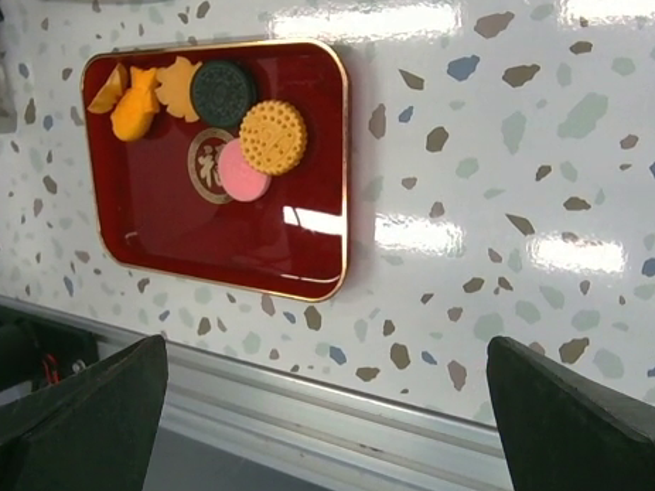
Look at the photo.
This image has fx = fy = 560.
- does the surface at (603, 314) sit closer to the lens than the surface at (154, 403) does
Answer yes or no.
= No.
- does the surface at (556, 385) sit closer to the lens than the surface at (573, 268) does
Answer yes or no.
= Yes.
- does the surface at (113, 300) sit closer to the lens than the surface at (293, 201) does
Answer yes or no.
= No.
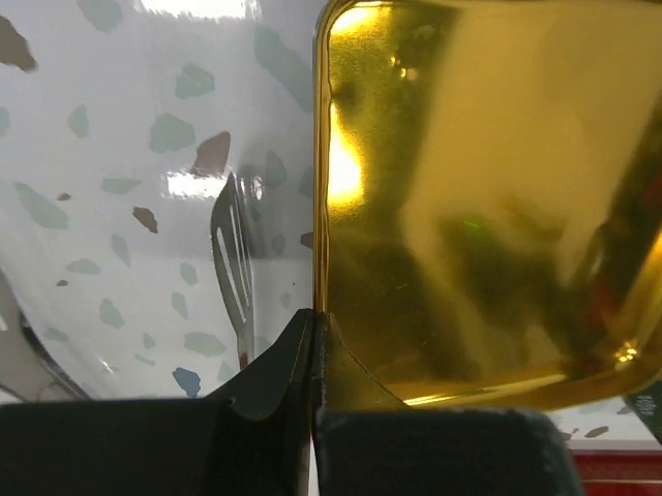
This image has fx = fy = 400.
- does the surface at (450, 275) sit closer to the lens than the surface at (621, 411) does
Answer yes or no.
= Yes.
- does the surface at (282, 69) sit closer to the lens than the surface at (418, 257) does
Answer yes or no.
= Yes.
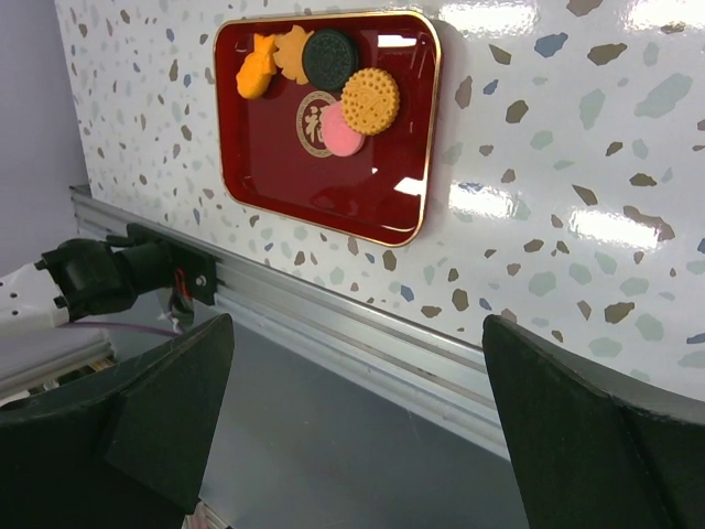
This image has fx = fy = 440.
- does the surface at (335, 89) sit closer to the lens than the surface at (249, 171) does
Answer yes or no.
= Yes.
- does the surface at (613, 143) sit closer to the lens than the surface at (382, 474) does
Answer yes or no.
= Yes.
